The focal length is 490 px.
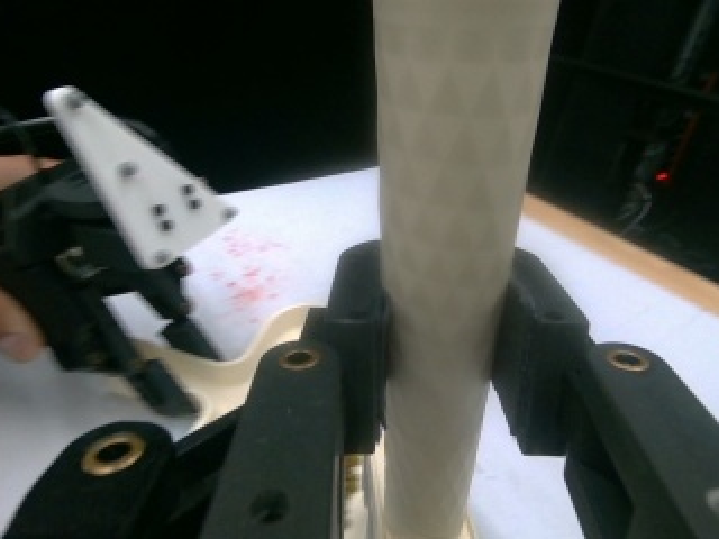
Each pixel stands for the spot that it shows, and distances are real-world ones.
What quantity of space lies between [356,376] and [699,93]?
1193 millimetres

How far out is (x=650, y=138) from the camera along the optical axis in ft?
5.535

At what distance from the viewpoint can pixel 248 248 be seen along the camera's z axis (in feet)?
1.459

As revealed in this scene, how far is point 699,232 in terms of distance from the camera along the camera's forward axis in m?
1.680

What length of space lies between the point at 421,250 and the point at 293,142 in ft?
4.209

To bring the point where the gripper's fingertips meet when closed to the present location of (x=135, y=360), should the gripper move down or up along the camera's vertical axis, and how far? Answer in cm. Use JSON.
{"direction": "down", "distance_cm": 3.9}

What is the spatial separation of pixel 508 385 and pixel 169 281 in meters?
0.240

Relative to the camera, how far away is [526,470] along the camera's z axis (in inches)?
10.33

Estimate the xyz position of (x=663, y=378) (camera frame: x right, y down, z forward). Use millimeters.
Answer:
(41, 15, 63)

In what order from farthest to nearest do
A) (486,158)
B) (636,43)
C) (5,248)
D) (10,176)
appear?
(636,43) > (10,176) > (5,248) > (486,158)

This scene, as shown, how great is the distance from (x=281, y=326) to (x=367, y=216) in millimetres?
212

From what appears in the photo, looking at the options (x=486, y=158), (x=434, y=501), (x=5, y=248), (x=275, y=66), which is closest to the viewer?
(x=486, y=158)

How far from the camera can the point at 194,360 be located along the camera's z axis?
0.965 feet

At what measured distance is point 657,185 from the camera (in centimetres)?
176.8

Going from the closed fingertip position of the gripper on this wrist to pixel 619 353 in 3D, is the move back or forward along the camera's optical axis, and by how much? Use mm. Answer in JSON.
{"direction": "back", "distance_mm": 42}

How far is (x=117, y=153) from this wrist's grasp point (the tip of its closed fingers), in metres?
0.139

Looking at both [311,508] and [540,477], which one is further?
[540,477]

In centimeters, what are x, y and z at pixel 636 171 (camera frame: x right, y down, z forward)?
(101.5, -35.8, 171.1)

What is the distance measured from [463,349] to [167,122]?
113.5 centimetres

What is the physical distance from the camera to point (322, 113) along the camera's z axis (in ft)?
4.333

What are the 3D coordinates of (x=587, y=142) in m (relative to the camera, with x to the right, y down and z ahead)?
(0.670, -0.373, 1.386)

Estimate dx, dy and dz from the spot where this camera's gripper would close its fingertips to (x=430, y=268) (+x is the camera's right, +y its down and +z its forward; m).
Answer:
(-0.006, -0.007, -0.034)

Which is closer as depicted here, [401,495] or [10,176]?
[401,495]

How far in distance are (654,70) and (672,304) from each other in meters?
1.584

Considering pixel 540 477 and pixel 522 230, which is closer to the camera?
pixel 540 477

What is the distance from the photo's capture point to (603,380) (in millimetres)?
63

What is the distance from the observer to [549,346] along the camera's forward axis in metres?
0.073
